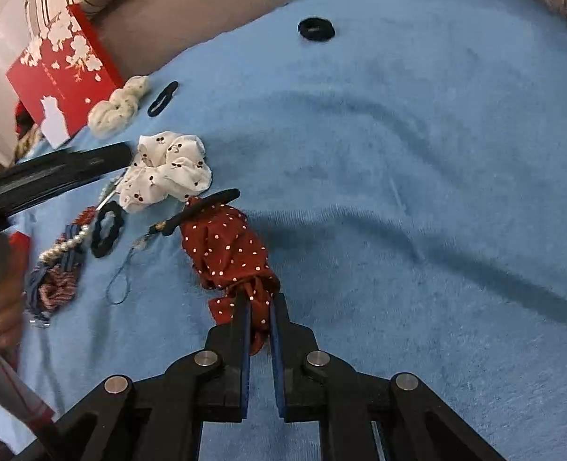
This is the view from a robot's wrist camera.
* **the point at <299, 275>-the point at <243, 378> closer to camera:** the point at <243, 378>
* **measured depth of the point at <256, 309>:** 11.5 cm
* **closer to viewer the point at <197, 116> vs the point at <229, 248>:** the point at <229, 248>
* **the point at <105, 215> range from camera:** 27.3 cm
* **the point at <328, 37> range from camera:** 25.2 cm
